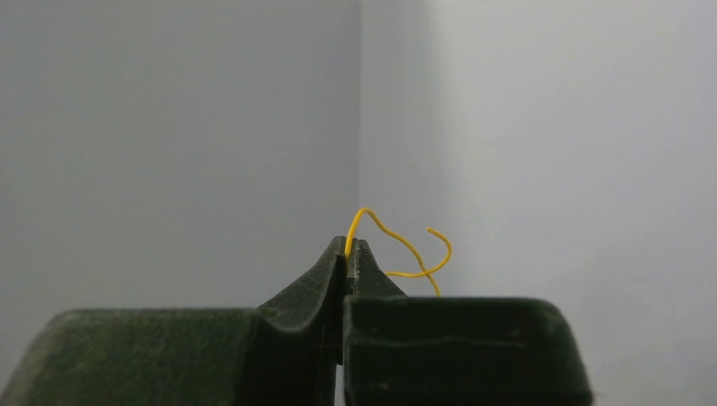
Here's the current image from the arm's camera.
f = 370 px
Query: I need to know which of the point at (495,161) and the point at (86,255) is farther from the camera.
Result: the point at (86,255)
Query: Give me the depth of the point at (106,195). [centimetres]
Result: 48.3 centimetres
Query: Check whether the distance from the camera to the point at (129,51) exceeds 110 centimetres.
Result: no
Query: Is the point at (462,74) less than 90 centimetres away from where the picture was taken?
Result: yes
Query: Where along the depth axis is the point at (488,28), counting from the camera, in centimetres?
Result: 41.7 centimetres
Query: How long would a straight line from the point at (495,161) to the point at (129,51) be, in centimetres?
Result: 47.1 centimetres
Query: I want to know how far the point at (311,294) is from the camera. [centimetres]
Result: 8.8 centimetres
